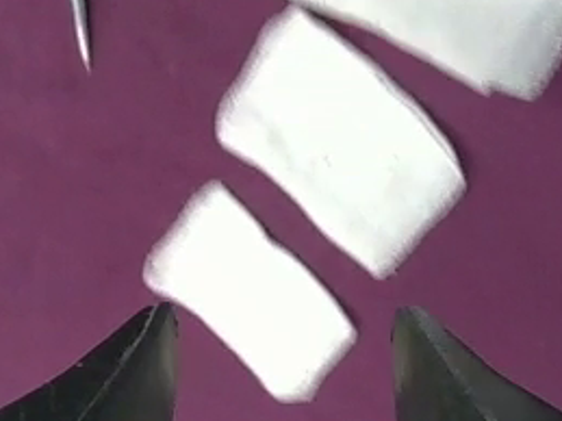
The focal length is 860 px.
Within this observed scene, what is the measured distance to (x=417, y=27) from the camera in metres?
0.21

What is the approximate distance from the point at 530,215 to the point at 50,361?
0.22m

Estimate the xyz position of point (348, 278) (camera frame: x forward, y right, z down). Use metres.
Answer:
(0.255, 0.020, 0.020)

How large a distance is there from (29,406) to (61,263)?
0.24 meters

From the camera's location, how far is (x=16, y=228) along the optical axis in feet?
1.11

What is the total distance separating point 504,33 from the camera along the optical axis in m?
0.20

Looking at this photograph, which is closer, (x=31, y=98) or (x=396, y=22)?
(x=396, y=22)

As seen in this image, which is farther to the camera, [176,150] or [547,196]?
[176,150]

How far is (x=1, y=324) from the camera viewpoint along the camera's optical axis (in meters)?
0.37

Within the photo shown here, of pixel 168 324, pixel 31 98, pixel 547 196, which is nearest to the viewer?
pixel 168 324

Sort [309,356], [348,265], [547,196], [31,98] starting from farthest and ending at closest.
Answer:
[31,98], [309,356], [348,265], [547,196]

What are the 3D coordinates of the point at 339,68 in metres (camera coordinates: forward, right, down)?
(0.228, 0.016, -0.038)

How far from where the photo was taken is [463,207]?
225 millimetres

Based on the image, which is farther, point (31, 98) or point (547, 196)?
point (31, 98)

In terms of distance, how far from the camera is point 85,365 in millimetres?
112

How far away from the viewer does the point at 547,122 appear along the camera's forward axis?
20.4 cm

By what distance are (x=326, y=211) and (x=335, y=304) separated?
0.102ft

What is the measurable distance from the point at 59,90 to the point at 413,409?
0.21 m

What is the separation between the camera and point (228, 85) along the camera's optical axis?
254 mm

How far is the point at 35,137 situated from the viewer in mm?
312

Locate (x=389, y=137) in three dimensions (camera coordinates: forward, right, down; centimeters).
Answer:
(22.7, 2.9, -1.9)

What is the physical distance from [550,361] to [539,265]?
0.092ft

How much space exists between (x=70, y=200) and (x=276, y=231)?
0.09m
